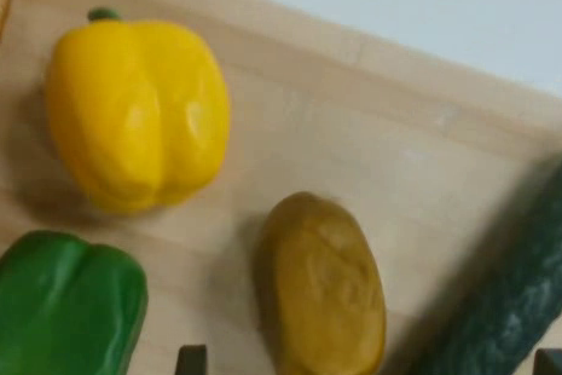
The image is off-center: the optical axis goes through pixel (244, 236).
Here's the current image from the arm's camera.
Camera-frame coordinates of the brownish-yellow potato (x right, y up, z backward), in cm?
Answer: (3.0, -1.9, -29.6)
